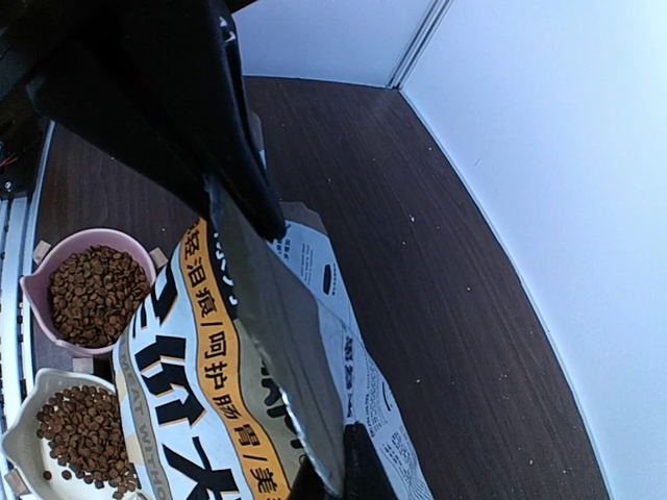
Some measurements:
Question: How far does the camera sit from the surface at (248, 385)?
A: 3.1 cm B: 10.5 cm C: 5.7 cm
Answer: B: 10.5 cm

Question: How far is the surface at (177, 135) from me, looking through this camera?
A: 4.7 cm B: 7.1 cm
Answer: B: 7.1 cm

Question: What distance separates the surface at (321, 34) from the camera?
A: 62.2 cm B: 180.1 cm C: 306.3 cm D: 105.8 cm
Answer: A: 62.2 cm

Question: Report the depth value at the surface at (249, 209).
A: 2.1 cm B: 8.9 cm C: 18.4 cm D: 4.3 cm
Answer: B: 8.9 cm

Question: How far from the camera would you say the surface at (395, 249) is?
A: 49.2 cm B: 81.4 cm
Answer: A: 49.2 cm

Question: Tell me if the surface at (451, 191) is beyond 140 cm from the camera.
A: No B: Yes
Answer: A: No

